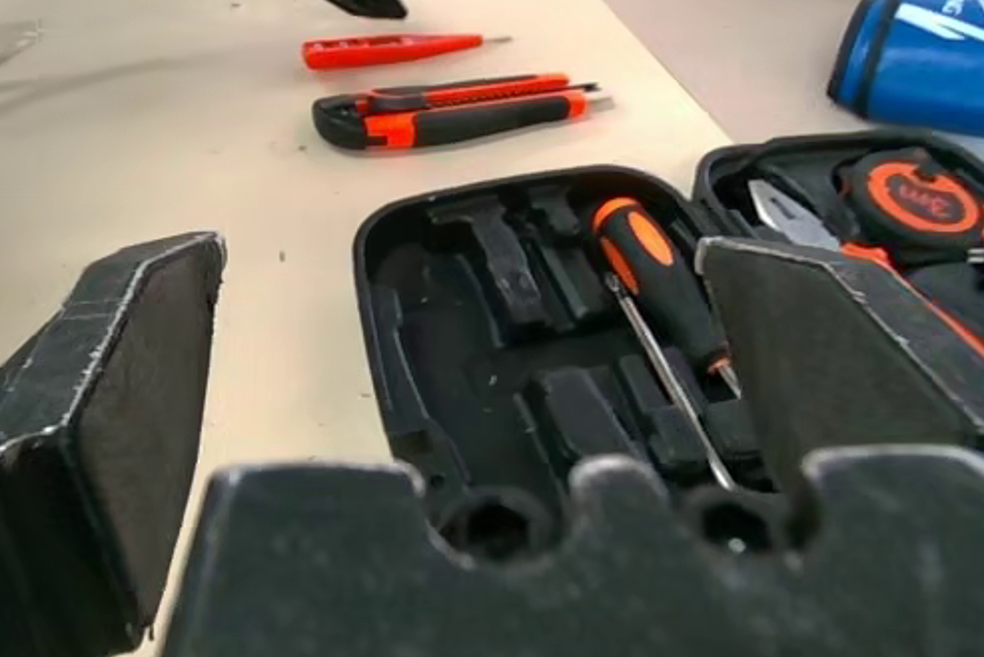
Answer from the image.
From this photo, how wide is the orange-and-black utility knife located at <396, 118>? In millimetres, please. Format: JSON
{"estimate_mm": 28}

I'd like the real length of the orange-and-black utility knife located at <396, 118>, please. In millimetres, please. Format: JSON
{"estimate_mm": 144}

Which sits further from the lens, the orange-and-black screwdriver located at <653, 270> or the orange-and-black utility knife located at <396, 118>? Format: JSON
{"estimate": "orange-and-black utility knife"}

